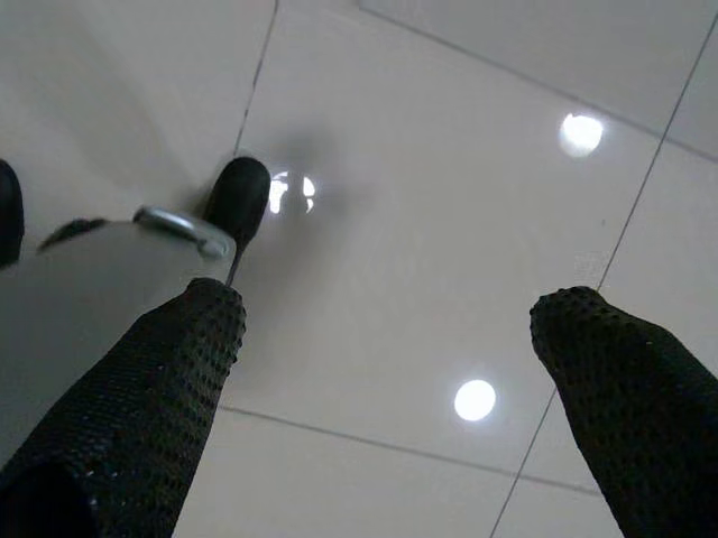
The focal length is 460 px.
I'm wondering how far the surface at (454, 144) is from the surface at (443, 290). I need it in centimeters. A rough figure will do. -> roughly 20 centimeters
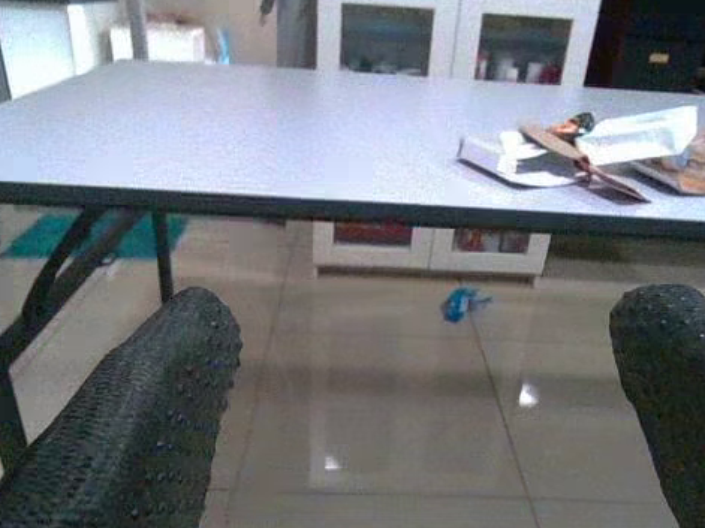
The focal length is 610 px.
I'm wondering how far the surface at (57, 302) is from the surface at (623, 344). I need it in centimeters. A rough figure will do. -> roughly 77 centimeters
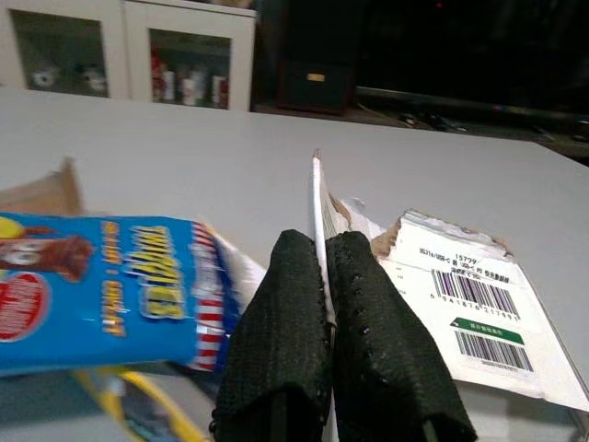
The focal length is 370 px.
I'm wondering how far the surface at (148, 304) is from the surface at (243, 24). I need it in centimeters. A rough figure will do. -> roughly 103 centimeters
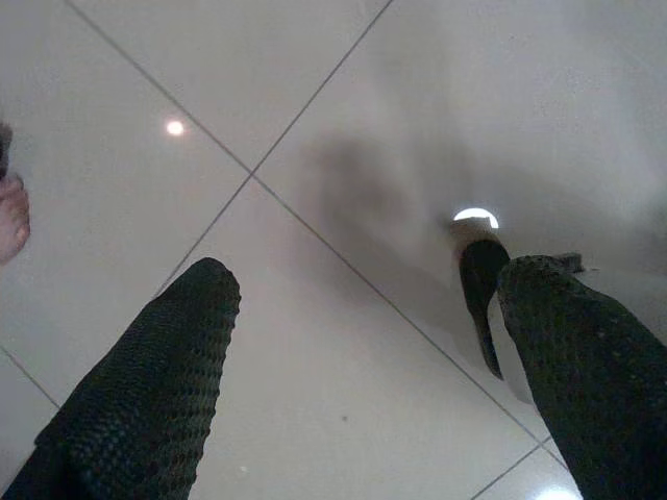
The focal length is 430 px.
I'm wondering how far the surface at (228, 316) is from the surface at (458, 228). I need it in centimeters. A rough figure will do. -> roughly 52 centimeters
